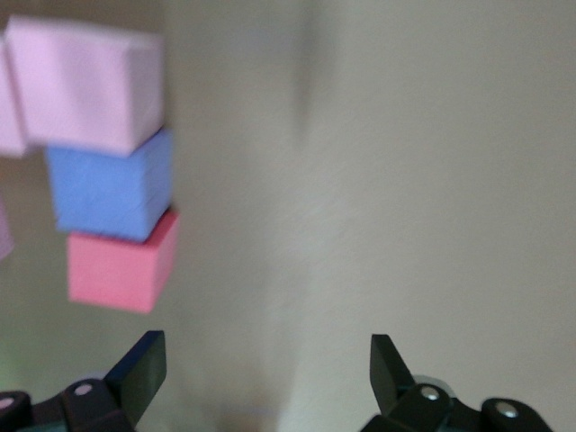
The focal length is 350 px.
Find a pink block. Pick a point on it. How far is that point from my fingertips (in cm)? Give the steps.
Where the fingertips would meet: pixel (268, 351), depth ≈ 16.4 cm
Pink block: pixel (112, 274), depth ≈ 25.2 cm
Ahead = object depth - fingertip depth = 25.2 - 16.4 = 8.8 cm
Right of the fingertips ≈ -11.9 cm
Down from the fingertips ≈ -2.3 cm
Straight-line distance = √(ahead² + right² + down²) = √(8.8² + (-11.9)² + (-2.3)²) = 15.0 cm
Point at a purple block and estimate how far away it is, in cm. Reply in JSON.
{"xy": [13, 143], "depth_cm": 20.4}
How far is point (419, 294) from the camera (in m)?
0.340
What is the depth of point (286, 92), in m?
0.253
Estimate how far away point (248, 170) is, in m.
0.279
